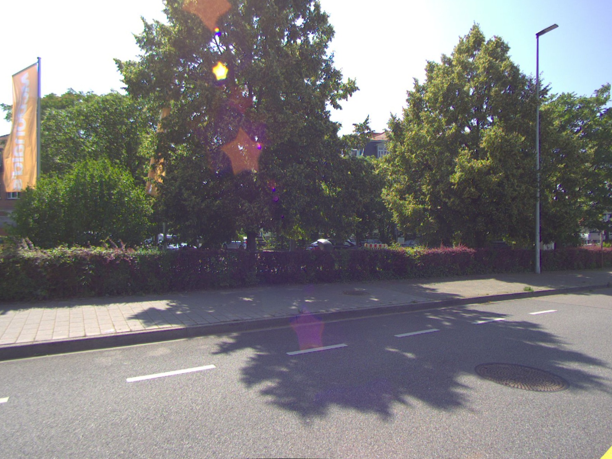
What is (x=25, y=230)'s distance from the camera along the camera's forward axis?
28.5ft

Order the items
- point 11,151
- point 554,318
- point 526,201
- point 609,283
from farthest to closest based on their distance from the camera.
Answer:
point 526,201 → point 609,283 → point 11,151 → point 554,318

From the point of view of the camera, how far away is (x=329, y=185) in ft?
44.1

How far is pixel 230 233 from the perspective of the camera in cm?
1345

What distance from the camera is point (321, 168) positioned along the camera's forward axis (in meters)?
11.5

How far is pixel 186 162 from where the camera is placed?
34.7 feet

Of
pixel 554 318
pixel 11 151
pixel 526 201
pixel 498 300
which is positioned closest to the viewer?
pixel 554 318

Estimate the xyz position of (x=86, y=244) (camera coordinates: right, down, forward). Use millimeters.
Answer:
(-4723, 305, 7885)

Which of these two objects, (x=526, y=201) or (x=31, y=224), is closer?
(x=31, y=224)

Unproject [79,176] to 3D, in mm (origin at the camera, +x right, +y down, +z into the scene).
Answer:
(-5781, -1296, 9367)

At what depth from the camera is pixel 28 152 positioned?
10.4m

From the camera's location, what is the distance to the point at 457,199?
18.5m

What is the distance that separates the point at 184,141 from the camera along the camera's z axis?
12699mm

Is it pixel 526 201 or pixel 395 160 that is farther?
pixel 395 160

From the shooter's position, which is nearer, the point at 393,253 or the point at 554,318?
the point at 554,318

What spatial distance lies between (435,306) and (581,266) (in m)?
16.0

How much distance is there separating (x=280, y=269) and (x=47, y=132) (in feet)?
40.4

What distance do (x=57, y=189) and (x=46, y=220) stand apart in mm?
792

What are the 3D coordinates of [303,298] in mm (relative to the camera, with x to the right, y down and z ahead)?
(-56, 1451, 8260)

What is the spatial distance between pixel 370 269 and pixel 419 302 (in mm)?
3511

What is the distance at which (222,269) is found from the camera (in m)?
9.33

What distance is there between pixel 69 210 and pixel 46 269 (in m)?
1.93

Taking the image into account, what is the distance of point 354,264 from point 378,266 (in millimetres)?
1256
